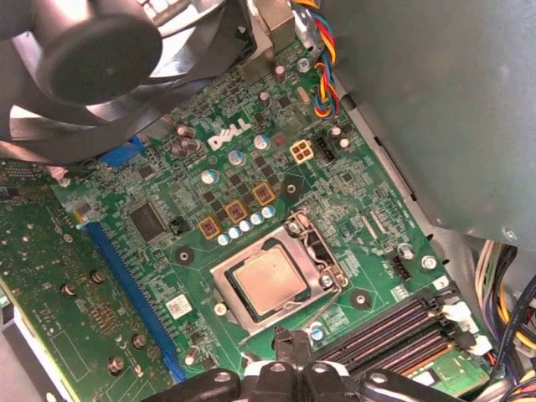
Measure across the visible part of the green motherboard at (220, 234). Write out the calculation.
Physical span ≈ 18.5 cm
Edge pixels: (25, 316), (381, 167)
Span in the image = √((381 - 25)² + (316 - 167)²) = 386 px
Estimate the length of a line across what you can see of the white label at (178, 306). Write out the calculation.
Physical span ≈ 1.3 cm
Edge pixels: (169, 312), (187, 301)
Span in the image = √((187 - 169)² + (312 - 301)²) = 21 px
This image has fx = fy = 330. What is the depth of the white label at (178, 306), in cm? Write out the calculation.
Distance from the camera = focal length × physical span / span in the image = 330 × 1.3 / 21 = 20.4 cm
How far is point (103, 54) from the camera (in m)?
0.091
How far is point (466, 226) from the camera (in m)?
0.152
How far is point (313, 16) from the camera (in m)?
0.113
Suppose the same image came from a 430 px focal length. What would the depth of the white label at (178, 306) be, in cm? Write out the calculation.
Distance from the camera = focal length × physical span / span in the image = 430 × 1.3 / 21 = 26.6 cm
